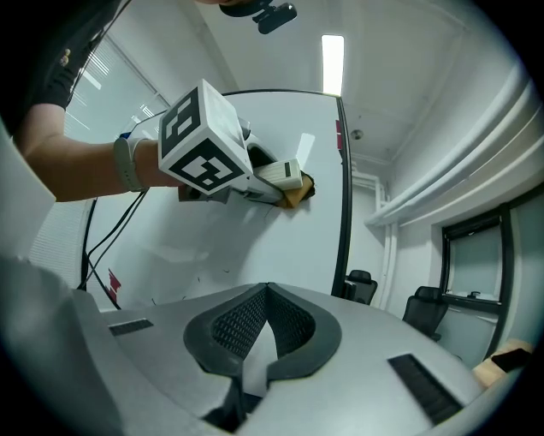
Which sits further from the lens, the spot at pixel column 336, row 187 or the spot at pixel column 254, row 196?
Answer: the spot at pixel column 336, row 187
Which sits further from the lens, the spot at pixel column 355, row 238 or the eraser at column 281, row 174?
Answer: the spot at pixel column 355, row 238
Which sits further from the lens, the spot at pixel column 274, row 104 or the spot at pixel column 255, row 293?
Answer: the spot at pixel column 274, row 104
What is the direct line distance between the eraser at column 281, row 174 and the spot at pixel column 274, row 104? Round it. Say it as you would aloud.
Answer: thirty centimetres
Give me the depth of the spot at pixel column 320, row 198. Round it. Say it as you would aloud.
Answer: twenty-three centimetres
How far back from the lens is the spot at pixel column 279, row 282? Round it. Say it as you would aloud.
Answer: twenty-one centimetres
Please estimate how far the spot at pixel column 254, row 196 lies from the spot at pixel column 320, row 198. Round it. Say it as you would aloud.
Answer: thirteen centimetres
